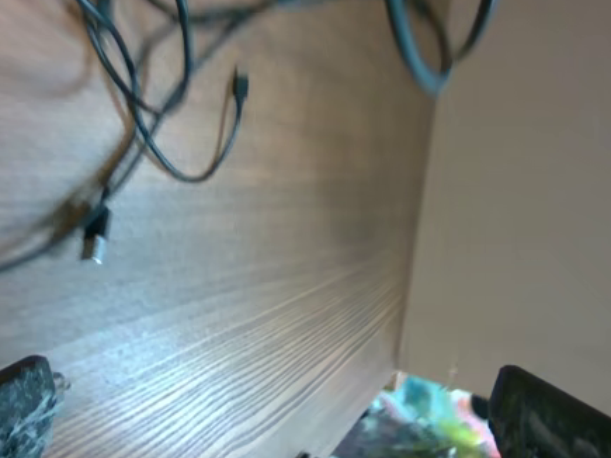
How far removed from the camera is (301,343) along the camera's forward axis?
493 millimetres

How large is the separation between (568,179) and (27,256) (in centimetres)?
75.4

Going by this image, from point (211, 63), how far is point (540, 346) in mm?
717

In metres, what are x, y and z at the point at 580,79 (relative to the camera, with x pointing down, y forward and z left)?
(-0.228, 0.709, -0.418)

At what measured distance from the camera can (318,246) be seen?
487 millimetres

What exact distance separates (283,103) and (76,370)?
0.819 feet

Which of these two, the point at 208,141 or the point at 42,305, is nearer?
the point at 42,305

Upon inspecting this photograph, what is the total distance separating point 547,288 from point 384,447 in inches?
80.11

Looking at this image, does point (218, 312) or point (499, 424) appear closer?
point (499, 424)

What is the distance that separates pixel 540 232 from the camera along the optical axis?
75.2 centimetres

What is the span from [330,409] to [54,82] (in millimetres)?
541

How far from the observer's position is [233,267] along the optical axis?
0.358m

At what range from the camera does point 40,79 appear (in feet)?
0.648

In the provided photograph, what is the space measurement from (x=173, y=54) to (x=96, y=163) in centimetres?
8.3

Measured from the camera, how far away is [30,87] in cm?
19.4

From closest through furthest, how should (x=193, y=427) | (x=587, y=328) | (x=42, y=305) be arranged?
(x=42, y=305)
(x=193, y=427)
(x=587, y=328)

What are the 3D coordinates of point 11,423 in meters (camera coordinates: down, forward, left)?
(0.034, 0.077, 0.052)

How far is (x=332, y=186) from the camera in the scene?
48.9cm

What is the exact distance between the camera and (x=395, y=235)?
0.727 meters

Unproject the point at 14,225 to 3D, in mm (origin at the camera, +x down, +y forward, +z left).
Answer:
(-2, 199, 133)

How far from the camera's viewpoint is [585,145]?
0.713m

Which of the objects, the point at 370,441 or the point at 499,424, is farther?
the point at 370,441

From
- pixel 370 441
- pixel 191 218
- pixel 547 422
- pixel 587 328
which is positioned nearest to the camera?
pixel 547 422
